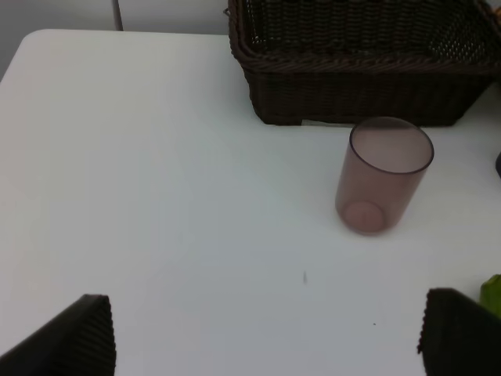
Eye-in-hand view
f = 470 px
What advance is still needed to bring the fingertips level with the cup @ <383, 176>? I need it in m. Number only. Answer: 0.249
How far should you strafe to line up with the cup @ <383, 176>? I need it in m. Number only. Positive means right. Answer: 0.100
